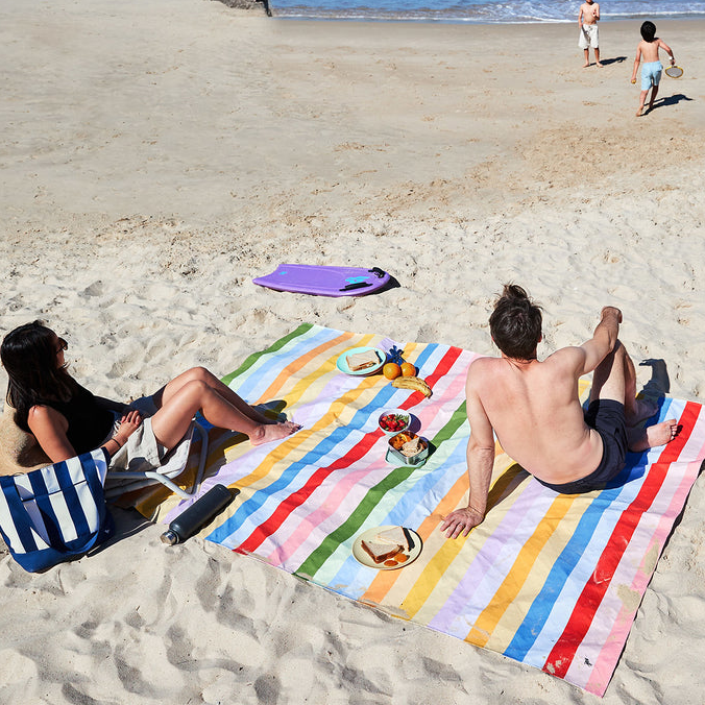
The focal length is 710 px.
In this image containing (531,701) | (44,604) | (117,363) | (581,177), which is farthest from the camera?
(581,177)

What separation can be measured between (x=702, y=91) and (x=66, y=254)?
385 inches

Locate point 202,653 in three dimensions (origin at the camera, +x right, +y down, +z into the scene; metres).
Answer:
(-0.65, 1.30, 3.11)

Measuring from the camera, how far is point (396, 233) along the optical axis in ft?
23.3

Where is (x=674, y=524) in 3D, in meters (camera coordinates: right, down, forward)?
(1.58, 0.84, 3.50)

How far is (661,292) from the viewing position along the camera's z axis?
562cm

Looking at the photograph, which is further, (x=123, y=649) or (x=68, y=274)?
(x=68, y=274)

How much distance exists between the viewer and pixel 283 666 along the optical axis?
9.92 feet

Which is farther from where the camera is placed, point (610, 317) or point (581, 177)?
point (581, 177)

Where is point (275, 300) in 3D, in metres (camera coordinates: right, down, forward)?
(-0.64, -0.44, 6.00)

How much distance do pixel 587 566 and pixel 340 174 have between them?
253 inches

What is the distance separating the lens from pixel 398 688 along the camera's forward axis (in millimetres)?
2896

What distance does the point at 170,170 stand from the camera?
901 centimetres

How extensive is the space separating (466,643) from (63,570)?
1.99 meters

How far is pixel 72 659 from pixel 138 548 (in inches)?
25.6

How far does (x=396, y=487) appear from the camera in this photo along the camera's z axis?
3.87 metres

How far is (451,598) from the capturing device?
3.22 metres

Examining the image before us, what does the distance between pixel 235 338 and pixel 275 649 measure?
2.86m

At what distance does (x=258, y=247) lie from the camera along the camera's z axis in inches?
276

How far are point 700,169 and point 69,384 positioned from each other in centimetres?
715

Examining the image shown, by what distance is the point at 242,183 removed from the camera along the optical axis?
8.65 metres

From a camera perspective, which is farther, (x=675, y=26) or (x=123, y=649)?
(x=675, y=26)

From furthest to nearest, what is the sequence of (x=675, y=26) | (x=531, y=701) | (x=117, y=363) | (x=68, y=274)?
(x=675, y=26) > (x=68, y=274) > (x=117, y=363) > (x=531, y=701)
